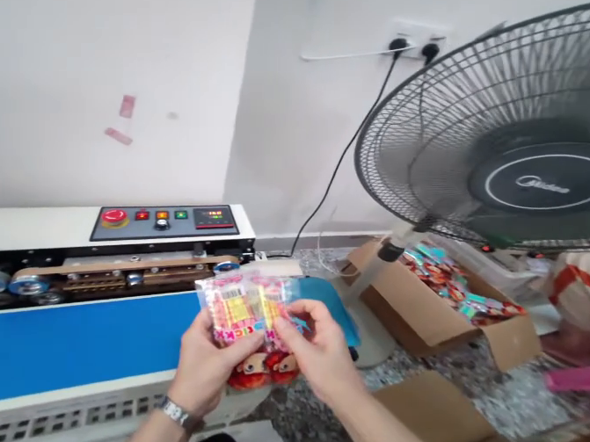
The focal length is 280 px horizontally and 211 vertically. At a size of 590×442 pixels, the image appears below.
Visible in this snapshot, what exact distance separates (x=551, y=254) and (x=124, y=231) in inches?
52.57

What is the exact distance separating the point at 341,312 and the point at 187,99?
55.4 centimetres

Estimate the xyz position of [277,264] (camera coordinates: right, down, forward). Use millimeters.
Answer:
(-40, 110, 564)

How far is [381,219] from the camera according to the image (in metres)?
1.158

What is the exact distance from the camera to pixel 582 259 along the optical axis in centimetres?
99.5

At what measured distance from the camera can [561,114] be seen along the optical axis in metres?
0.370

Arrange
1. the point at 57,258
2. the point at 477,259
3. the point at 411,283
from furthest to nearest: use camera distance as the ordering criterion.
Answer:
the point at 477,259 → the point at 411,283 → the point at 57,258

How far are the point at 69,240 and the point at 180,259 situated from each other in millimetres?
185

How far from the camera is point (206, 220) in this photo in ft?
1.698

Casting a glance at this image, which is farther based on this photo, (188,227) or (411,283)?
(411,283)

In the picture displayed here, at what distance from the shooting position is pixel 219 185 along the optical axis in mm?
593

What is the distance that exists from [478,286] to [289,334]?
0.917 metres

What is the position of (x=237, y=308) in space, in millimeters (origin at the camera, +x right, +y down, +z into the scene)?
(-73, 137, 352)

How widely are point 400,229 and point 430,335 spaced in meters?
0.390

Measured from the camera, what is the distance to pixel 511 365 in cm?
91.3

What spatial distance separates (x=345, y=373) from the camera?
333 mm

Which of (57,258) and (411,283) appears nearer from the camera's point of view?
(57,258)

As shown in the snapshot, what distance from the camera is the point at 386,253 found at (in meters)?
0.784

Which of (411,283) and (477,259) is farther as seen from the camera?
(477,259)

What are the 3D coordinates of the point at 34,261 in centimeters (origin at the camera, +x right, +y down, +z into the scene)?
(-41.3, 8.9, 39.3)

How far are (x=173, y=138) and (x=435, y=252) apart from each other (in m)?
0.985

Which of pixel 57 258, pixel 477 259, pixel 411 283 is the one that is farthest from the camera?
pixel 477 259

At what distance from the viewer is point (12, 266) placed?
380mm
